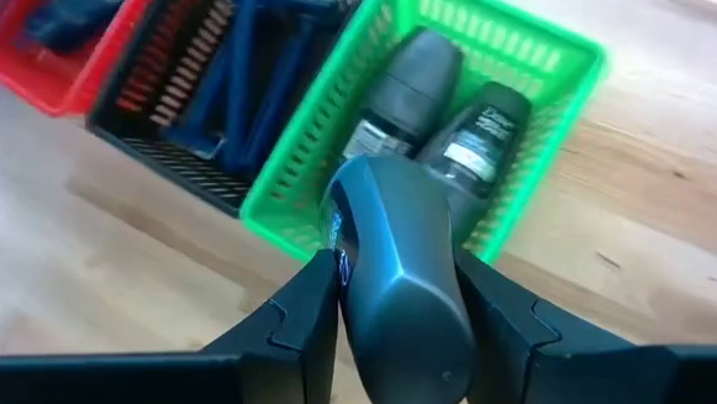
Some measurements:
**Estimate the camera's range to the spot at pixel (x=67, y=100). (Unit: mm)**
Approximately 220 mm.

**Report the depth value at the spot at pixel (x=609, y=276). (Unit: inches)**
Approximately 8.5 in.

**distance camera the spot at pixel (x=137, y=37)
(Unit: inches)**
Approximately 8.7 in.

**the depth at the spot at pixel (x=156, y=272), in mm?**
Approximately 262 mm.

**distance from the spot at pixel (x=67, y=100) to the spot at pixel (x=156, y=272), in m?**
Approximately 0.114 m.

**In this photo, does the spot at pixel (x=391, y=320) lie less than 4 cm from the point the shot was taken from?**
Nope.

